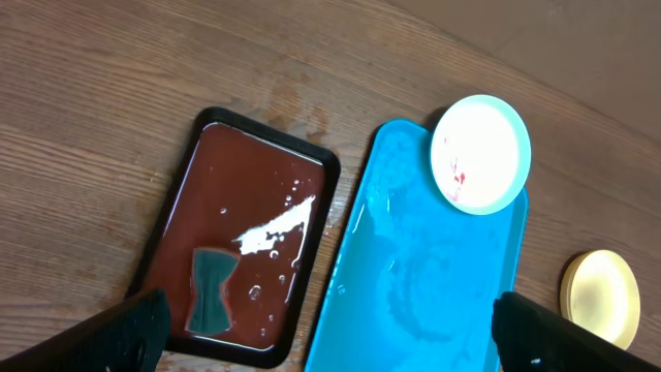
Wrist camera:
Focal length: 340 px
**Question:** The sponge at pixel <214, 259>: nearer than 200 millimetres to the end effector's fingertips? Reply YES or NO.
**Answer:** NO

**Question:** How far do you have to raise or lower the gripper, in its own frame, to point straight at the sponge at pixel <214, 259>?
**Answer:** 183 millimetres down

